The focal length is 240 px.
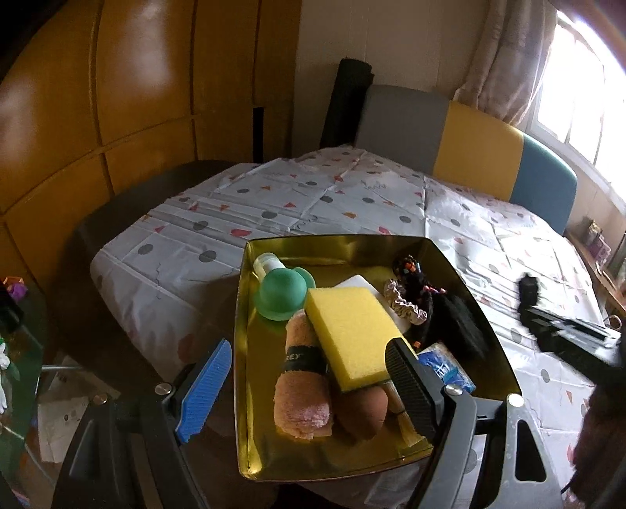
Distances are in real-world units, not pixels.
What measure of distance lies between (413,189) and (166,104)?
85.5cm

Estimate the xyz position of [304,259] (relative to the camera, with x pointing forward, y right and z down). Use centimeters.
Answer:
(34.1, -0.5, -1.9)

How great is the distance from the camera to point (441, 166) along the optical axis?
83.0cm

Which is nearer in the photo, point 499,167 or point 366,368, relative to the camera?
point 366,368

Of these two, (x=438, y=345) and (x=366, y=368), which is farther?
(x=438, y=345)

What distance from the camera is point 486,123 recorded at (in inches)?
25.53

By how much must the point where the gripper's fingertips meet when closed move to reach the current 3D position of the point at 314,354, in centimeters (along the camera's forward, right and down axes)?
(7.6, 0.6, 3.8)

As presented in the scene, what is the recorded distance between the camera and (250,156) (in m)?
1.11

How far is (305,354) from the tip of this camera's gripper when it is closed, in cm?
8.5

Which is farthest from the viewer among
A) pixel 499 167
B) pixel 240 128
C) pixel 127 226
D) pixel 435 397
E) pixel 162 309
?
pixel 240 128

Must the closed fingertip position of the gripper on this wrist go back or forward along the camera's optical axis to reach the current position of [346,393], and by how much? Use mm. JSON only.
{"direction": "forward", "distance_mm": 49}

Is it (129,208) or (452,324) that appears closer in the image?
(452,324)

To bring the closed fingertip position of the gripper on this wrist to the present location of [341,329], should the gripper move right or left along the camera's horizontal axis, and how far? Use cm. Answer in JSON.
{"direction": "right", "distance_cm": 2.8}

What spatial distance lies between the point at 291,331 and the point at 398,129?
3.302 ft

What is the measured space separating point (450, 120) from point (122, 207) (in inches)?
48.07

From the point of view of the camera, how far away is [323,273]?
0.34 m

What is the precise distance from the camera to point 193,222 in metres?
0.43

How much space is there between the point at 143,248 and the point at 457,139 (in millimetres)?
1123

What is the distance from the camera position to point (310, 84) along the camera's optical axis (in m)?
1.10

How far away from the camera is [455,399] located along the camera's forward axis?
0.06 meters

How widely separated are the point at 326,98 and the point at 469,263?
1259 millimetres

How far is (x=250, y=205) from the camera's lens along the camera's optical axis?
1.571 ft

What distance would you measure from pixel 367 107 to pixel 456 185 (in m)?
0.52

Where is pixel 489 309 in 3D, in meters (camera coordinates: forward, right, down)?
(0.306, 0.295, 0.059)

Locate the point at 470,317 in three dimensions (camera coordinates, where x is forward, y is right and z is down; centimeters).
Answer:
(23.6, 19.3, 5.2)

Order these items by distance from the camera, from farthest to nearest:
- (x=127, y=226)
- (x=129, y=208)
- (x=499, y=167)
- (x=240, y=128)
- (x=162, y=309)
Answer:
(x=240, y=128) → (x=499, y=167) → (x=129, y=208) → (x=127, y=226) → (x=162, y=309)

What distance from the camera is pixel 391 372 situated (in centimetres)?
10.0
